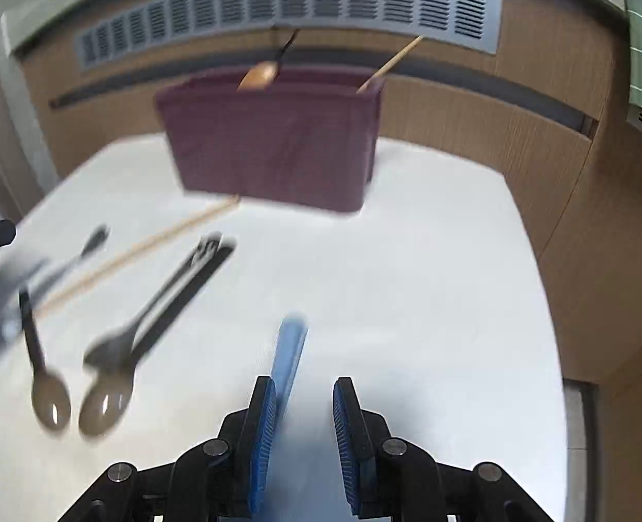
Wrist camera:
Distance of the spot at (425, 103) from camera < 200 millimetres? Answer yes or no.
no
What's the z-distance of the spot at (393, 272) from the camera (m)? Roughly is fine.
0.21 metres from the camera.
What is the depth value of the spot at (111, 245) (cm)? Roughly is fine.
About 24 centimetres.
